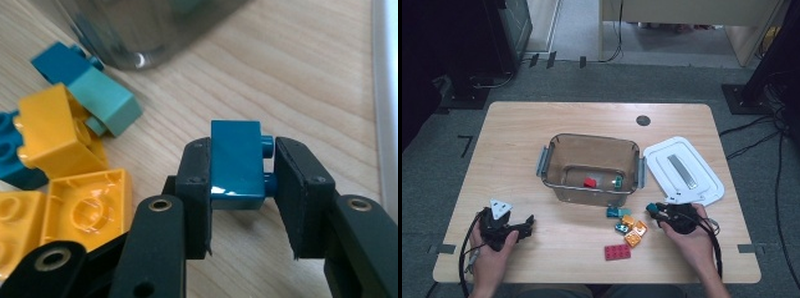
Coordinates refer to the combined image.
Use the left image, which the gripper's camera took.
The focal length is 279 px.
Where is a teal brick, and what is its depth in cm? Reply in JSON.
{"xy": [238, 165], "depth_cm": 9.0}
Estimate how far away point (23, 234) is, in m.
0.100
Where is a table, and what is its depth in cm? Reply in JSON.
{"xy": [307, 68], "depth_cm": 15.1}
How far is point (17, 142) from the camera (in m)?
0.115
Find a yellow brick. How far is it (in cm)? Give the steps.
Pixel: (55, 128)
Endpoints: (37, 92), (69, 175)
Size in pixels = sqrt((69 - 37)^2 + (175 - 92)^2) = 89 px
Actual size: about 3.7 cm
Distance = focal length * actual size / size in pixels = 279 * 3.7 / 89 = 11.6 cm
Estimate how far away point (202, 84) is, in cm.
15.0
